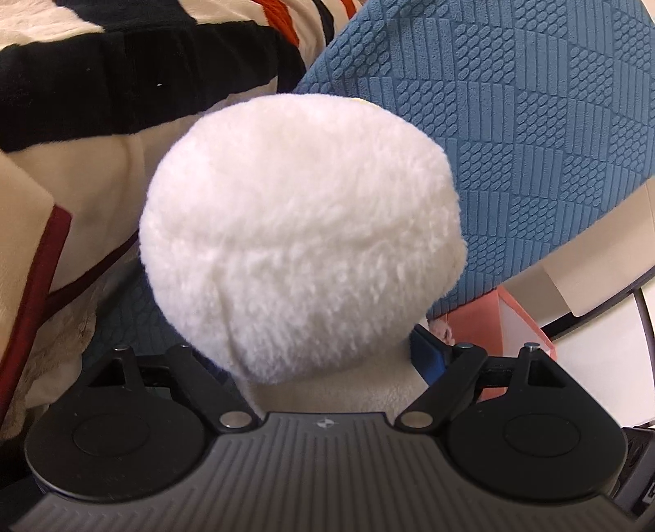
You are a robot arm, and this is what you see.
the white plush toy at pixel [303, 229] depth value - 8 cm.
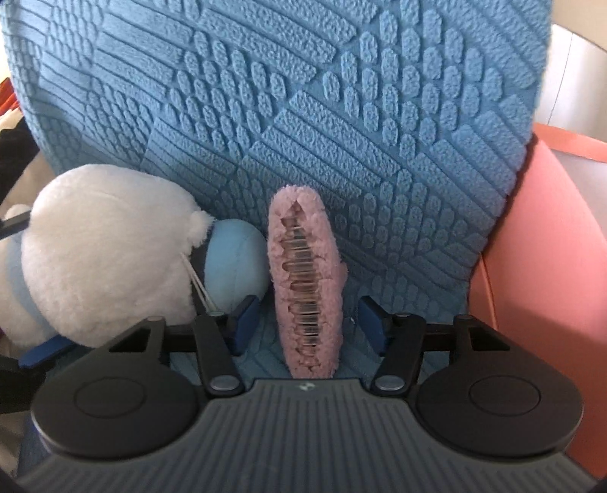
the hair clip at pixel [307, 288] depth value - 12 cm.
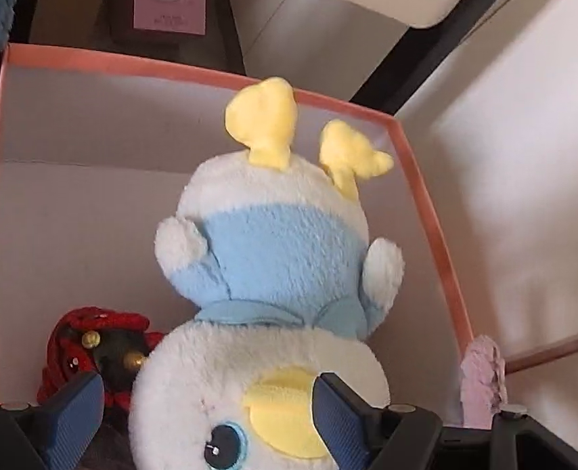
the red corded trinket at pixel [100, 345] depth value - 23 cm.
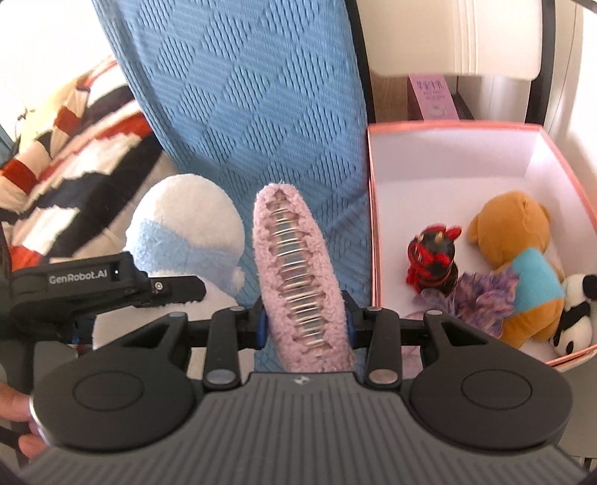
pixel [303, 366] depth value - 10 cm.
